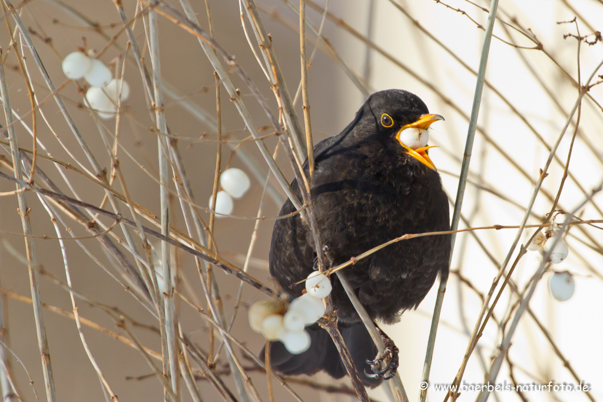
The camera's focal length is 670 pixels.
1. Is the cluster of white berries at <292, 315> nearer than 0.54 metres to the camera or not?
yes
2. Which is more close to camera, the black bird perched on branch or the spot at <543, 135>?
the black bird perched on branch
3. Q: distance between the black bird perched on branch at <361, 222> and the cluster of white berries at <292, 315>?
0.094 metres
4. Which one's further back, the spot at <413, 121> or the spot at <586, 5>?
the spot at <586, 5>
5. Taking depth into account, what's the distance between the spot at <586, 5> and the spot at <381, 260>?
0.264 metres
